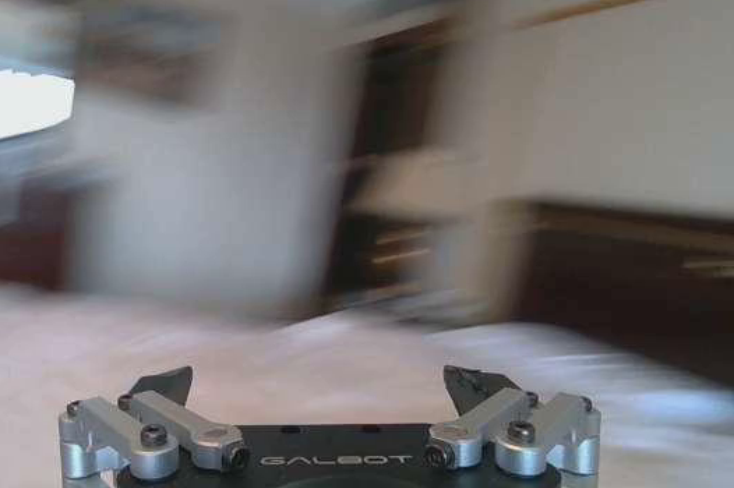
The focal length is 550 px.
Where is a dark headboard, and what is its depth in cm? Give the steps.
Location: (639, 282)
Edges: (623, 347), (638, 212)
Apparent size = √((638 - 623)² + (347 - 212)²) = 136 px
True size ≈ 46.7 cm
Depth = focal length × true size / apparent size = 550 × 46.7 / 136 = 188.9 cm
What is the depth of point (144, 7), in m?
3.21
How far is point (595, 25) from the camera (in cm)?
219.5
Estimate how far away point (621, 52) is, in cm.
208.2
